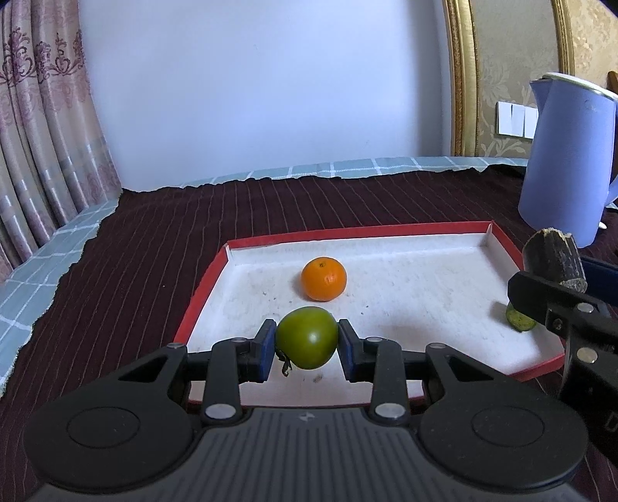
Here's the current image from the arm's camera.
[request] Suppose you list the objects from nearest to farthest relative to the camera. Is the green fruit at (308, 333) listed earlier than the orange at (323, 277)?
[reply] yes
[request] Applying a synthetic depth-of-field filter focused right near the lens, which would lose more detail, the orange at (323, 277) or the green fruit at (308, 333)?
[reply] the orange
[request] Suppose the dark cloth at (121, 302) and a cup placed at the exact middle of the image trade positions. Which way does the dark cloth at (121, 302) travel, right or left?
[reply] right
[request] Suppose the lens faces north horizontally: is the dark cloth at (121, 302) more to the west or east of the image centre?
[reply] west
